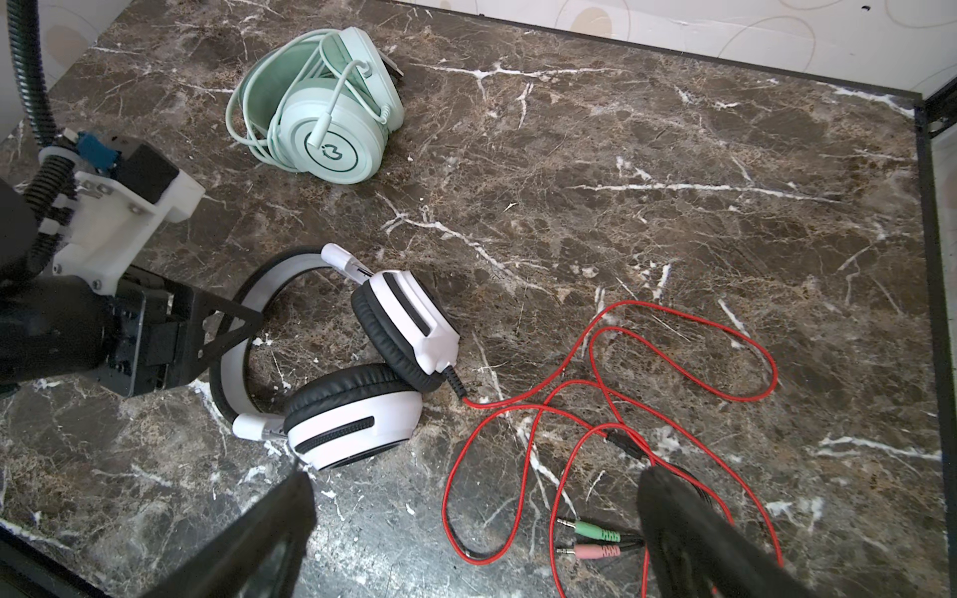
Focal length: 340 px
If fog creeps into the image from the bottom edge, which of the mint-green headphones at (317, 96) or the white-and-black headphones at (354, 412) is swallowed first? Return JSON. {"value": "the white-and-black headphones"}
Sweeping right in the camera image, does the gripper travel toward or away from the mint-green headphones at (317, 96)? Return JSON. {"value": "away from"}
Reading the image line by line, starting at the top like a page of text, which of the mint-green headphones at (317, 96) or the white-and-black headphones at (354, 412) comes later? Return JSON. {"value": "the white-and-black headphones"}
